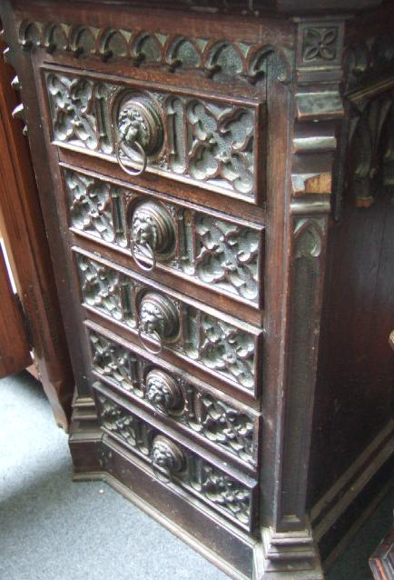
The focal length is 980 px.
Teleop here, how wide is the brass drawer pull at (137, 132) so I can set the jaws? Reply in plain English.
That'd be about 0.2 feet.
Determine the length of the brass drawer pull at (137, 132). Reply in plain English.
I'd guess 0.4 feet.
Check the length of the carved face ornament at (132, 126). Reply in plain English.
0.2 feet.
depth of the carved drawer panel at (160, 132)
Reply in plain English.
It's roughly 4.2 feet from the lens.
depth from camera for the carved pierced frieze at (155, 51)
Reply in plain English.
The depth is 4.1 feet.
